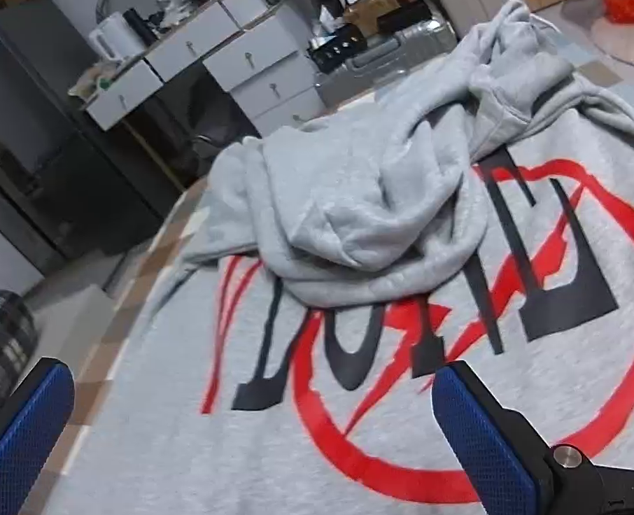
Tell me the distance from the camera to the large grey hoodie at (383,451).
Around 21.1 cm.
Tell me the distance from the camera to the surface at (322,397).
Around 25.8 cm.
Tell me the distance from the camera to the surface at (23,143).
Around 155.8 cm.
